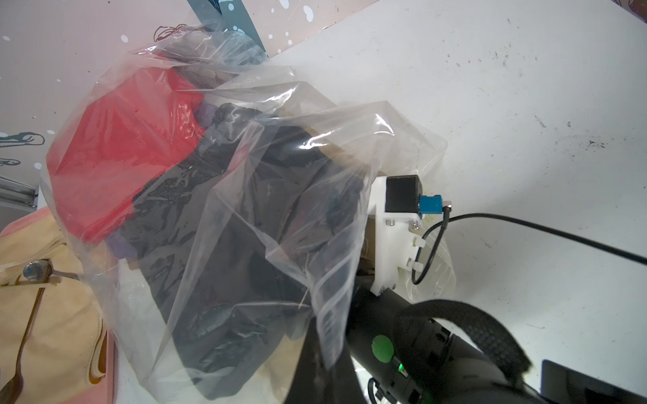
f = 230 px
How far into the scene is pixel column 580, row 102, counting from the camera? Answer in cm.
32.3 centimeters.

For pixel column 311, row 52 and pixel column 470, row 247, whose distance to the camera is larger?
Pixel column 311, row 52.

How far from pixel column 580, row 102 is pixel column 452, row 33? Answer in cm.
21.8 centimeters.

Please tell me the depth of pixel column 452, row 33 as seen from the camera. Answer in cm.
40.6 centimeters.

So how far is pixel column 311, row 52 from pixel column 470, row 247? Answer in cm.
43.2 centimeters.

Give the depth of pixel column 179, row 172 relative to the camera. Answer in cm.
30.6 centimeters.

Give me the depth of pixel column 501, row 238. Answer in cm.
28.9 centimeters.

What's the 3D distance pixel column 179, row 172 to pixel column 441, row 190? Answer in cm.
36.3 centimeters.

